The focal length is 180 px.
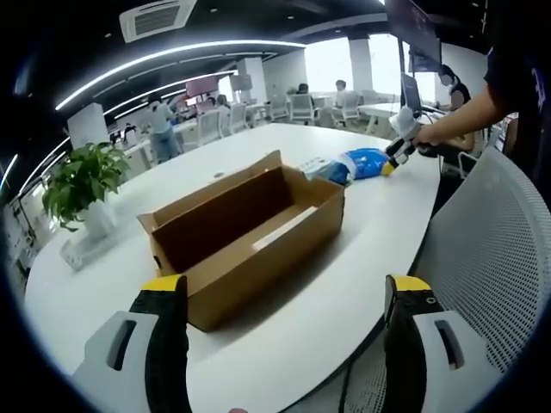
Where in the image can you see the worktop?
(112, 266)

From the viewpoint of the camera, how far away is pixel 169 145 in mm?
2308

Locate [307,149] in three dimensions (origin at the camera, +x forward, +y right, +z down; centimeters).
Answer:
(70.1, 9.7, -20.2)

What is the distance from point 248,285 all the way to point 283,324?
7.0cm

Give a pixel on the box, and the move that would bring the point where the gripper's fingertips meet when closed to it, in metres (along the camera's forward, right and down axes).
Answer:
[246, 237], offset (0.213, -0.067, 0.019)

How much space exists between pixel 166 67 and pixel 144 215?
5.955 m

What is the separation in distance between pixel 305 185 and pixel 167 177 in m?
0.654

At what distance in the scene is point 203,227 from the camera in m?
0.296

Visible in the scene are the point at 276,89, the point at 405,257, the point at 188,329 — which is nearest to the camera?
the point at 188,329

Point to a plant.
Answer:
(82, 181)

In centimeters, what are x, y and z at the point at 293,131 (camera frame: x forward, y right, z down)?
(99.6, 5.6, -39.6)

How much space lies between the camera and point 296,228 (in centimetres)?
22.4

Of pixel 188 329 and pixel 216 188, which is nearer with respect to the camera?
pixel 188 329

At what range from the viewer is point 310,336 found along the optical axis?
175 mm

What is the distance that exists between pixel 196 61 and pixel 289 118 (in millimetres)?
4043

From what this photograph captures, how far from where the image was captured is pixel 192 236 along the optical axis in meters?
0.284

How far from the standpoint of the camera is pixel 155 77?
366.8 centimetres

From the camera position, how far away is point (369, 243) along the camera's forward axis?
0.284m

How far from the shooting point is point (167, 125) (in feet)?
7.121

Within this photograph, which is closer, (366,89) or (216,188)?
(216,188)
